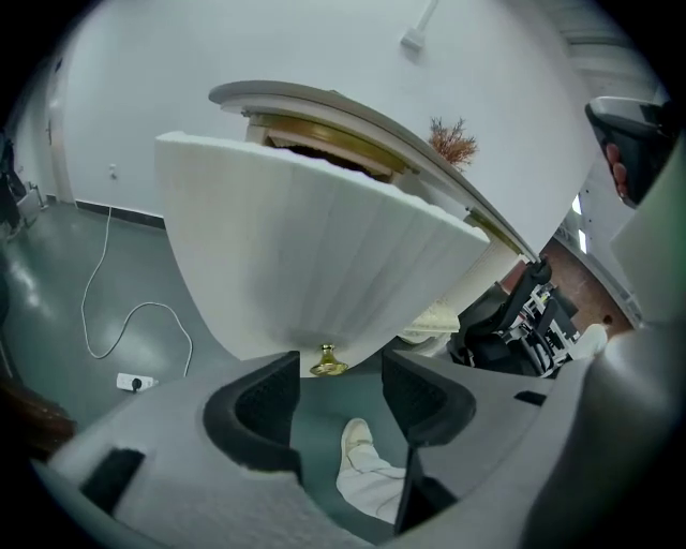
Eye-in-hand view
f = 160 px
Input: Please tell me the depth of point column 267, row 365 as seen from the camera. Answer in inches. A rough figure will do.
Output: 3 in.
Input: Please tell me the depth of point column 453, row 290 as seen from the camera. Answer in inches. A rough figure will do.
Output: 24 in.
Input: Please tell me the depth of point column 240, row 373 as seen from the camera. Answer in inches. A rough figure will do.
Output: 3 in.
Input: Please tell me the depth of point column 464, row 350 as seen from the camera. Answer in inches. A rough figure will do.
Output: 47 in.
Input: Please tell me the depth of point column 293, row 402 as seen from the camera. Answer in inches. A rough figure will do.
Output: 3 in.
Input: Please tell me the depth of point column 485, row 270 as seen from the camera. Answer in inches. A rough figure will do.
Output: 20 in.
